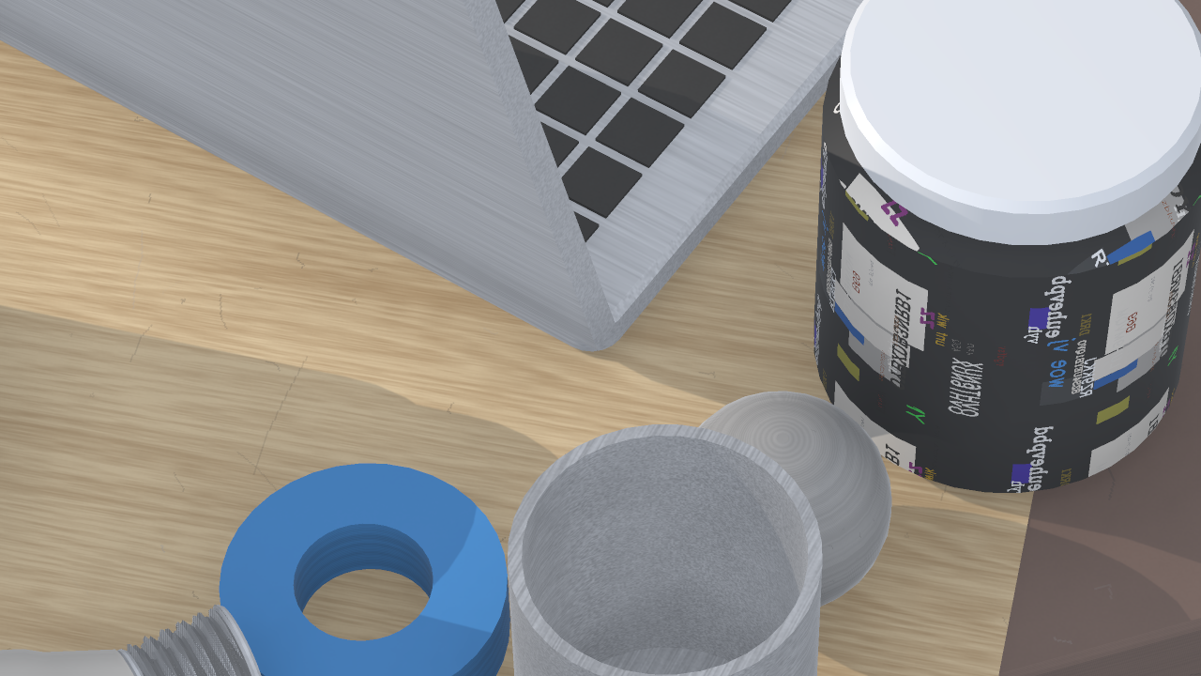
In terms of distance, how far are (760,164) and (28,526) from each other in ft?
0.670

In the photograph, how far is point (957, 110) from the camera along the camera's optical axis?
915 mm

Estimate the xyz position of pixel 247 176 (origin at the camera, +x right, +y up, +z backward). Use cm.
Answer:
(-8.9, 4.1, -104.8)

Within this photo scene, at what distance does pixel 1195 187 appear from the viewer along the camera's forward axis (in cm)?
92.5

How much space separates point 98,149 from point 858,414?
212mm

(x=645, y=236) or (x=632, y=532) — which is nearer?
(x=632, y=532)

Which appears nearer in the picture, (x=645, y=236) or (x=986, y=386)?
(x=986, y=386)

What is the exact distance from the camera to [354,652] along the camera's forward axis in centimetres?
94.1

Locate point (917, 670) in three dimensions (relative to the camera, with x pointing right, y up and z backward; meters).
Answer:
(0.073, -0.077, -0.958)

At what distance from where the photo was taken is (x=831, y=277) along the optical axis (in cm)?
96.1

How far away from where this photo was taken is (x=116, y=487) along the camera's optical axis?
992 mm

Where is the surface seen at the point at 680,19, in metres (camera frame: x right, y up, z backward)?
(0.020, 0.081, -1.060)

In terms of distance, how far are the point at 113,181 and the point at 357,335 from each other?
0.262ft

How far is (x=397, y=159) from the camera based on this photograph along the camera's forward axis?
3.166 ft

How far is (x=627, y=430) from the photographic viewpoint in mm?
891

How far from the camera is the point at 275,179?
40.96 inches

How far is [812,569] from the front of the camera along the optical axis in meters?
0.869

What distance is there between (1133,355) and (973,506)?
60 mm

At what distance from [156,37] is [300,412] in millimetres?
97

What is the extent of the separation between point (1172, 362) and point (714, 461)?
0.453ft

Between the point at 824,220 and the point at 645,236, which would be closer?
the point at 824,220
